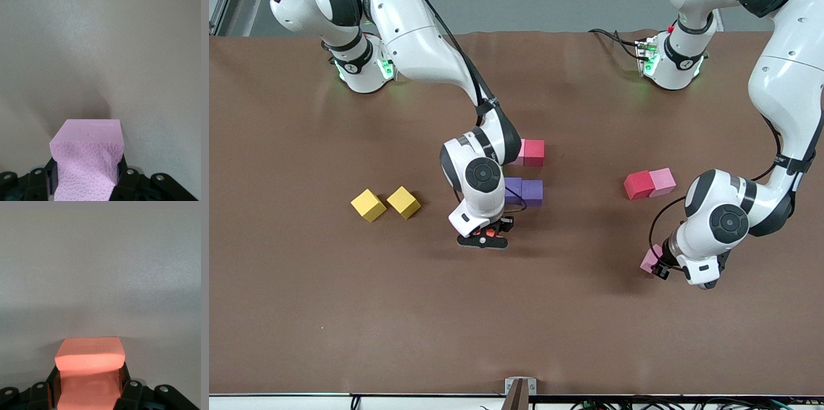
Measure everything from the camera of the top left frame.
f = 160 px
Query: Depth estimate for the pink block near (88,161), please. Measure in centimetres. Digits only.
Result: 13
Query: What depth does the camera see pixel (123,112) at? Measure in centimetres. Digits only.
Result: 21
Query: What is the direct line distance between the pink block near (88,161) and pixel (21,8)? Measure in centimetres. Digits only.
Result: 19
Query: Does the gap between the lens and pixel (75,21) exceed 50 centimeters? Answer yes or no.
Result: no
